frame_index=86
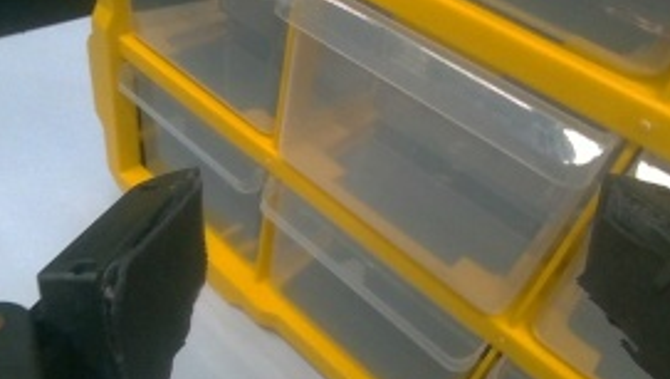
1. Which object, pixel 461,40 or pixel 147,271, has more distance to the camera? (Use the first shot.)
Pixel 461,40.
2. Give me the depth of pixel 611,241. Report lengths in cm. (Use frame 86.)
8.9 centimetres.
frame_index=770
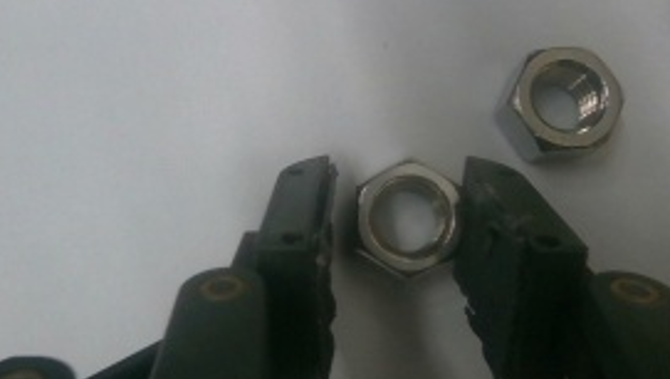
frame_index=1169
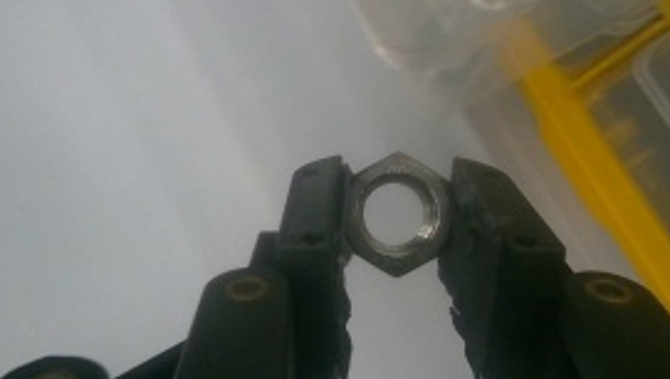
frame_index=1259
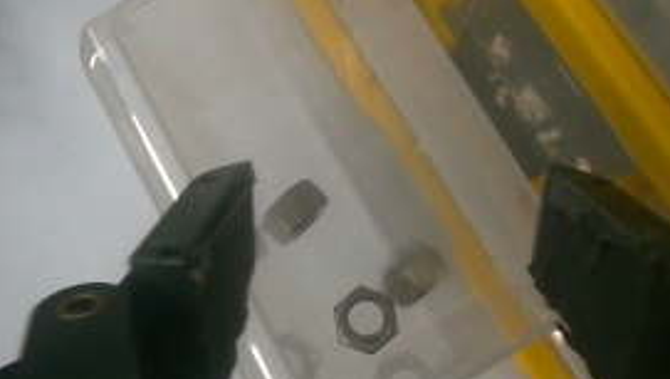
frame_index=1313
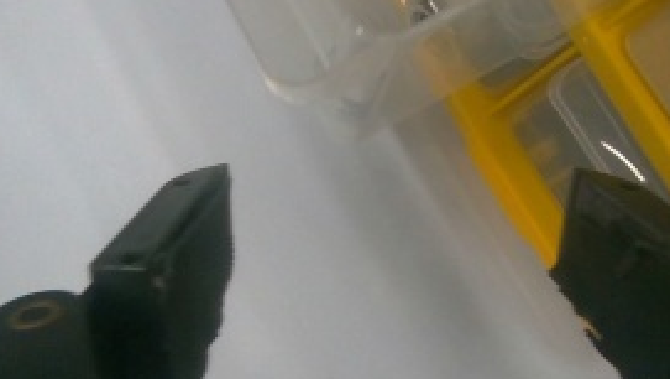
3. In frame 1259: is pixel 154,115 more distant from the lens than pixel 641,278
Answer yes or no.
Yes.
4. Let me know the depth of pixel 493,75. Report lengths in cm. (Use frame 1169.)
26.9 centimetres.
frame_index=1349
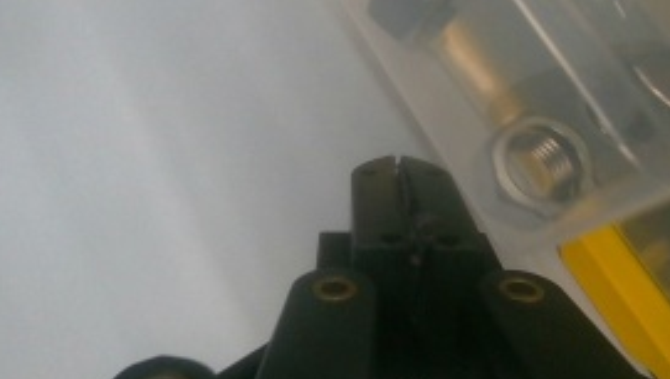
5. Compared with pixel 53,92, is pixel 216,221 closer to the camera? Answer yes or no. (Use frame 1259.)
Yes.
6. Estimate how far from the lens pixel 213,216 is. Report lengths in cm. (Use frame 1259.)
8.1 centimetres.
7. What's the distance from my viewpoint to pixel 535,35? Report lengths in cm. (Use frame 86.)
14.5 centimetres.
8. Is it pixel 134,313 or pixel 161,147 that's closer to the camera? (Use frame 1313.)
Pixel 134,313.
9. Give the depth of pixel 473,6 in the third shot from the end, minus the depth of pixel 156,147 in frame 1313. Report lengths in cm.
-4.3 centimetres.
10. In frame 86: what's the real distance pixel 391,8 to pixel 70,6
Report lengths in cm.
48.3 centimetres.
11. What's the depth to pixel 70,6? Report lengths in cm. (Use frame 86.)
53.5 centimetres.
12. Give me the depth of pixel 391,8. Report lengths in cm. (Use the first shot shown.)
16.4 centimetres.
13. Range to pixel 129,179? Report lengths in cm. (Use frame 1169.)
27.0 centimetres.
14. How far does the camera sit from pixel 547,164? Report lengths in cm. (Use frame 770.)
11.4 centimetres.
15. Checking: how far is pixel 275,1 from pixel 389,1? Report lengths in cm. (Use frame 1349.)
5.6 centimetres.
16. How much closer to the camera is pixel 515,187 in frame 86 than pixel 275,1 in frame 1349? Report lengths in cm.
9.7 centimetres.
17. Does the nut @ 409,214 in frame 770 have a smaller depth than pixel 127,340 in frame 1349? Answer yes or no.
Yes.
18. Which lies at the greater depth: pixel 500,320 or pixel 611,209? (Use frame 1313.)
Pixel 500,320.
